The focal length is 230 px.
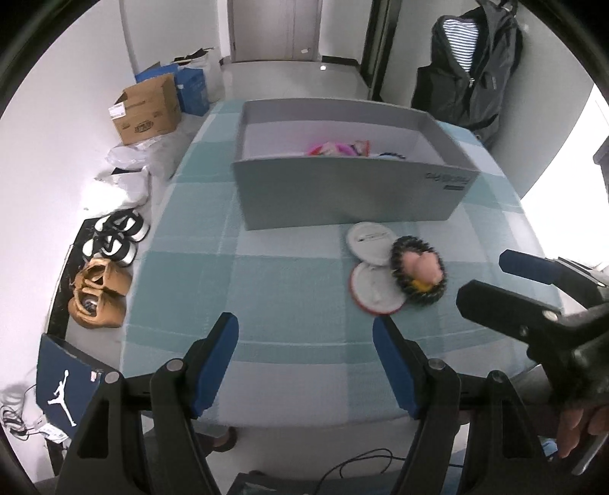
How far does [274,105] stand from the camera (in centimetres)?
16.8

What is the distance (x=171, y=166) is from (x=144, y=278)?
80.9cm

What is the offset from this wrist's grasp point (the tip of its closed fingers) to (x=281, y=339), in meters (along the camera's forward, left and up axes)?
(0.001, 0.013, -0.012)

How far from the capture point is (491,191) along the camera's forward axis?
0.22 meters

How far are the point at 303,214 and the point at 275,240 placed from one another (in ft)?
0.09

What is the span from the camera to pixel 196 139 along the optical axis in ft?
0.74

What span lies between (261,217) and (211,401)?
0.392 ft

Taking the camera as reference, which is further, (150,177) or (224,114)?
(150,177)

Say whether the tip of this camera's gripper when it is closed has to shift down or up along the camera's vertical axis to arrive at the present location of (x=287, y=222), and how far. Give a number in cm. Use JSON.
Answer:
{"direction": "up", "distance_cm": 6.2}

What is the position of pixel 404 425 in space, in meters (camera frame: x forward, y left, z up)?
(0.482, -0.275, -0.455)

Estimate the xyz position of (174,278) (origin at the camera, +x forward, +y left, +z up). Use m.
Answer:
(0.145, 0.090, -0.013)

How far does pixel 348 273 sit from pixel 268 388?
8.9cm

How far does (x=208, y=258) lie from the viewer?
155mm

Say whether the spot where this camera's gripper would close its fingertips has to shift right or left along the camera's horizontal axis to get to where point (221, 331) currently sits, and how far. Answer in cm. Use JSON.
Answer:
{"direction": "left", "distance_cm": 3.6}

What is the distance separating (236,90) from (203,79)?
374 millimetres

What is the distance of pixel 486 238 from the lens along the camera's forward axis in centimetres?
18.1

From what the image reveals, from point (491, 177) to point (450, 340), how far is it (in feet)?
0.84

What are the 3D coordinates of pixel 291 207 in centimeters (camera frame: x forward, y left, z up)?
(15.3, 0.8, 3.5)

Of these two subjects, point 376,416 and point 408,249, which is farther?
point 408,249

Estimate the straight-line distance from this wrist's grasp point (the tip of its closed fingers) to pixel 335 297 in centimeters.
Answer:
2.8

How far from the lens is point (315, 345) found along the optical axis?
13.1cm

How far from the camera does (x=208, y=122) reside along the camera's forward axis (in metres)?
0.25

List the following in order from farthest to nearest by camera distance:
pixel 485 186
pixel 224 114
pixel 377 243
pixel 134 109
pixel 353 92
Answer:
pixel 353 92, pixel 134 109, pixel 224 114, pixel 485 186, pixel 377 243

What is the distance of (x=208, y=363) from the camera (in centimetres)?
7.6

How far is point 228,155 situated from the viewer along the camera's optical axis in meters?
0.21

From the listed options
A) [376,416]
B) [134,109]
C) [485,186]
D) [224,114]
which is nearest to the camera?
[376,416]

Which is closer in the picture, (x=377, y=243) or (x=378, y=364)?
(x=378, y=364)
